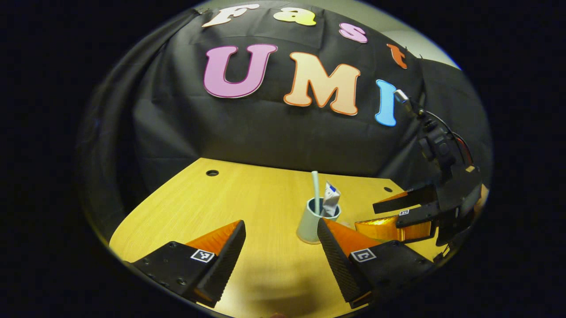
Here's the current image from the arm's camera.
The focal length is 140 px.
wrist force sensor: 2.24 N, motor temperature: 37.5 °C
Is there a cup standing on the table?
Yes, a cup is standing on the table.

How far is the spot at (x=334, y=58) away from the cup near (x=311, y=225)? (Unit: centimeters) Digits only.
71.5

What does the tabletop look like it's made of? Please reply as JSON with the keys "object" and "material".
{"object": "tabletop", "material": "wood or wood-look laminate"}

Which one is more distant from the lens: the cup near (x=311, y=225) or the spot at (x=167, y=198)?
spot at (x=167, y=198)

Distance between the spot at (x=317, y=62) and the spot at (x=216, y=207) please
(Unit: centimeters) Digits only.
69.9

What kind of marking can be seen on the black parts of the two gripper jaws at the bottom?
Each one carries a small square black-and-white tag.

How far would I have to move to get from the spot at (x=258, y=199) to the spot at (x=246, y=82) in a straight line? (Unit: centimeters) Digits only.
48.9

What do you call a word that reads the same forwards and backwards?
A word that reads the same in both directions is called a palindrome.

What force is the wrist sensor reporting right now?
The wrist force sensor is reporting 2.24 N.

